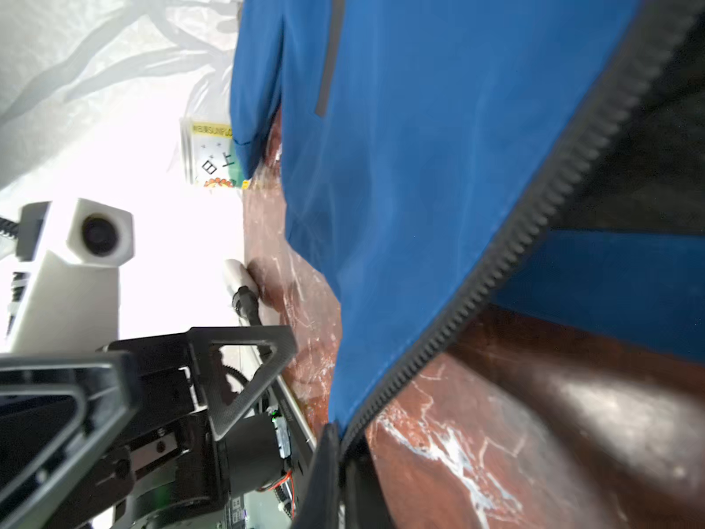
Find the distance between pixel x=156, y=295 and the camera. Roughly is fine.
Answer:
~20 in.
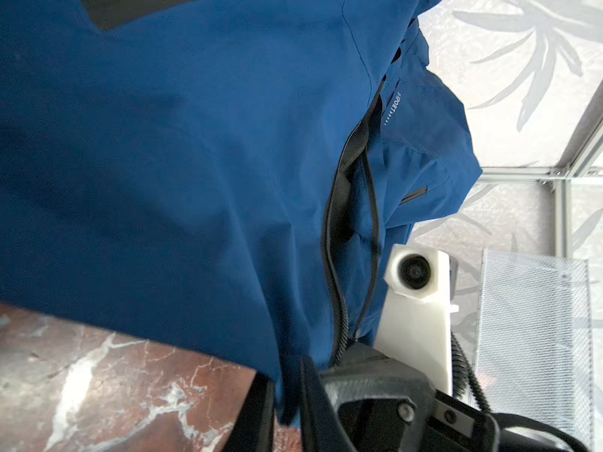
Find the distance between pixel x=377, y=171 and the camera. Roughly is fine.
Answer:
~12 in.
